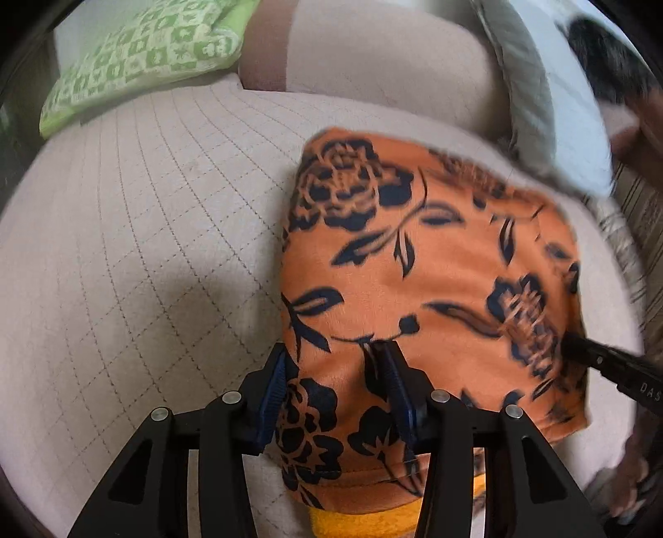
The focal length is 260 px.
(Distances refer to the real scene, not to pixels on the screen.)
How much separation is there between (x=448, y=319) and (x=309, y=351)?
0.070 metres

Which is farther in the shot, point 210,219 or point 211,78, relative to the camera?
point 211,78

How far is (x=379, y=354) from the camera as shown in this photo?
3.96 inches

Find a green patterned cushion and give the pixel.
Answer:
(141, 62)

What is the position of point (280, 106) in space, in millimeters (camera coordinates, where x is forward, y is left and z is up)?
(269, 66, 219)

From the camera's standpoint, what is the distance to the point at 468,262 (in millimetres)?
131

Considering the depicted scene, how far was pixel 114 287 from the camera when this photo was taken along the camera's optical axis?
132 mm

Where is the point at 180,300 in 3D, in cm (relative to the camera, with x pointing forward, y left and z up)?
(13.9, 9.5, -1.4)

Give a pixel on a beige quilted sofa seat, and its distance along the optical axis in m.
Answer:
(145, 248), 0.150 m

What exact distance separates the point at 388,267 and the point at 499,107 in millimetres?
407

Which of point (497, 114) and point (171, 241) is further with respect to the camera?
point (497, 114)

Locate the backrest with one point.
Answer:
(373, 54)

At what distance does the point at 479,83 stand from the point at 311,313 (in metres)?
0.429

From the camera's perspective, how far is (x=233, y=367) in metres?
0.128

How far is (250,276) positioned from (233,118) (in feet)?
0.704

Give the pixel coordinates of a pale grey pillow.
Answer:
(535, 104)

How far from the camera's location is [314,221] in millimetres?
128

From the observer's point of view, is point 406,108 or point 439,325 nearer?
point 439,325

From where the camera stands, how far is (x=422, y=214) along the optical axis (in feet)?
0.434

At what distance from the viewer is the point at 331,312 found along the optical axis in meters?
0.110

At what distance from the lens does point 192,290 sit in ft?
0.470
